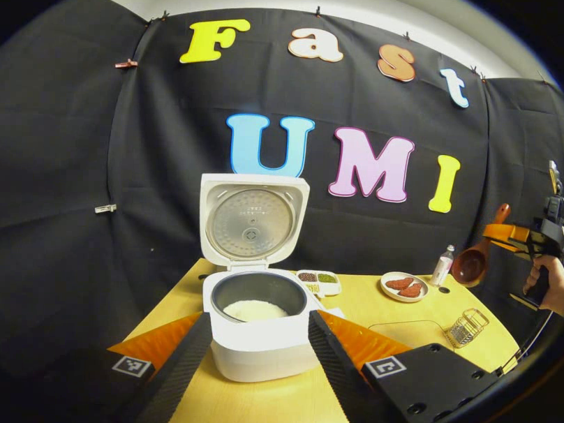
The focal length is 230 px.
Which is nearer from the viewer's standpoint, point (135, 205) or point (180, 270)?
point (135, 205)

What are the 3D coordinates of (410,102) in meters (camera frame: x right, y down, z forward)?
(0.557, -0.517, 0.723)

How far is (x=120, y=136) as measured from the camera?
0.696m

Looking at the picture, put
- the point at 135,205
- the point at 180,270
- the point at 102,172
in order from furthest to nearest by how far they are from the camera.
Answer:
the point at 180,270 → the point at 135,205 → the point at 102,172

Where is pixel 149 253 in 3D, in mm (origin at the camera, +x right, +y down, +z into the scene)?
(-596, 219, 861)

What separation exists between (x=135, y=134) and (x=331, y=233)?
936 millimetres

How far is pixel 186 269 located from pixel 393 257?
0.919 meters

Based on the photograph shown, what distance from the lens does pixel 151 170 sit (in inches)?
30.62

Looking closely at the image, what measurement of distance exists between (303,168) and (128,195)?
73.8 cm

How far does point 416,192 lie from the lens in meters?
0.805

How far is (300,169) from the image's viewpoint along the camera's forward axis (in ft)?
2.698

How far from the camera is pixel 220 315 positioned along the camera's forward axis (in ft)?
1.159

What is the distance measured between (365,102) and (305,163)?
0.386 metres

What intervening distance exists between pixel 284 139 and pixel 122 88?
0.765 metres

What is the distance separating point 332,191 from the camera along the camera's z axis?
840 mm

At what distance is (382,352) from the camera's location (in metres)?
0.080

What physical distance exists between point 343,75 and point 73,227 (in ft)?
4.049

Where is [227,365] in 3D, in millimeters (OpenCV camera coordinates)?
(-78, 278, 266)

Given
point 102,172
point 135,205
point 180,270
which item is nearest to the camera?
point 102,172

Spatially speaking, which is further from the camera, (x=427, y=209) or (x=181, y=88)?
(x=427, y=209)

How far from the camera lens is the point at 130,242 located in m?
0.813

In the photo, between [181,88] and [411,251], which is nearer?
[181,88]

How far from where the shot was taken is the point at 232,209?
0.468 meters
